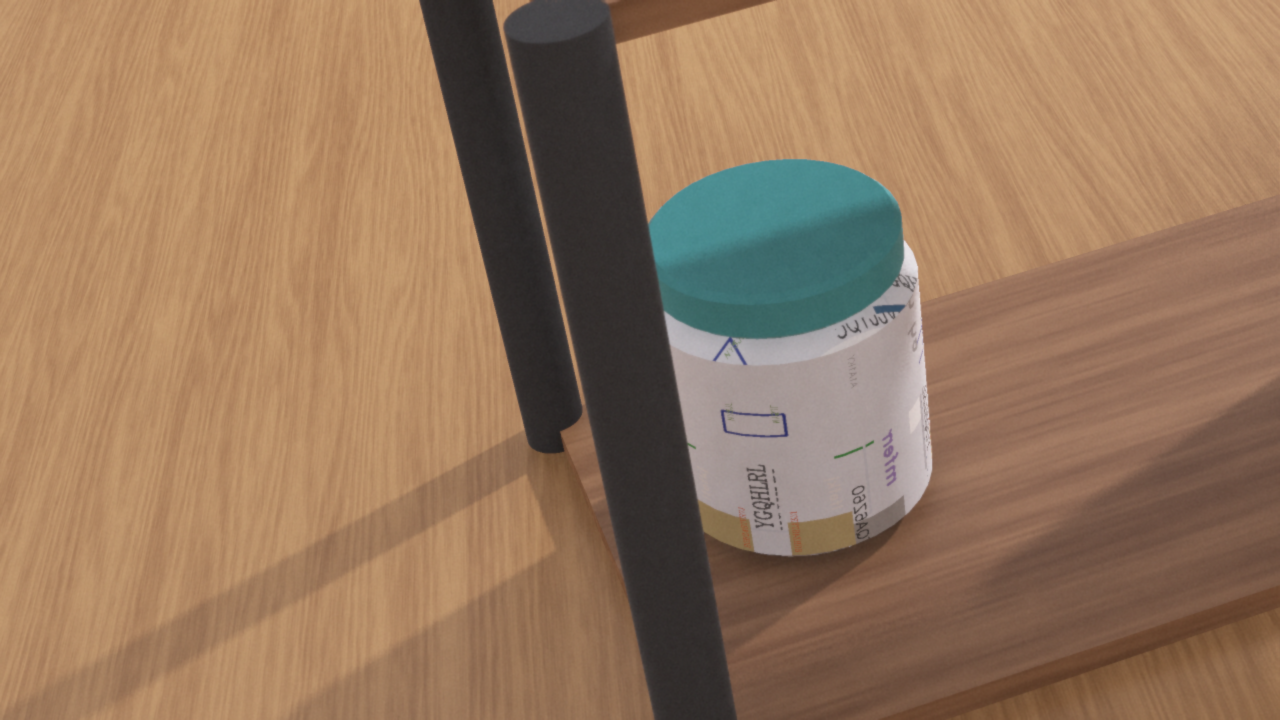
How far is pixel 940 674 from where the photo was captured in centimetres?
49.9

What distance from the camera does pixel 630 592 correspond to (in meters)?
0.436

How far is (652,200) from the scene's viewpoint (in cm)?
74.0

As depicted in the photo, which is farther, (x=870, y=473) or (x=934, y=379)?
(x=934, y=379)

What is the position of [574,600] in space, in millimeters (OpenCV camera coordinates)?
(-20, 74, 558)

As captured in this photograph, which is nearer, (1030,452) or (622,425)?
(622,425)

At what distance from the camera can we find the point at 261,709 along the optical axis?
1.777ft

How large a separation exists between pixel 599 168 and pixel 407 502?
27.1cm

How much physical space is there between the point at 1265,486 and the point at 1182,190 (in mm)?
180

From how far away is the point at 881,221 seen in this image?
0.508 m

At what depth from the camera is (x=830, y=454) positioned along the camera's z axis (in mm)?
516

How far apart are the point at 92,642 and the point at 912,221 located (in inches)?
13.19

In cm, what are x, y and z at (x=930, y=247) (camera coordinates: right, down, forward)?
(10.9, -4.2, 68.2)

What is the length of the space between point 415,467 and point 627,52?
11.75 inches

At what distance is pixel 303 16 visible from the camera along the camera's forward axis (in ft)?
3.086

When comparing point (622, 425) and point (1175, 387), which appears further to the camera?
point (1175, 387)

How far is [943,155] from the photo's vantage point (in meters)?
0.733

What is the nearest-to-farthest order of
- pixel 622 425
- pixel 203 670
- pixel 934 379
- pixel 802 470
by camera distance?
pixel 622 425, pixel 802 470, pixel 203 670, pixel 934 379

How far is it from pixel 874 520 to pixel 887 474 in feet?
0.051

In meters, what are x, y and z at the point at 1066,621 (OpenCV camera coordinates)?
(0.119, 0.073, 0.508)

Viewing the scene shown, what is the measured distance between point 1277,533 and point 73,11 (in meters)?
0.722

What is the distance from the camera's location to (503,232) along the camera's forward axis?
566 millimetres

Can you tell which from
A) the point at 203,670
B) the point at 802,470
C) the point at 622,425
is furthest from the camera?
the point at 203,670
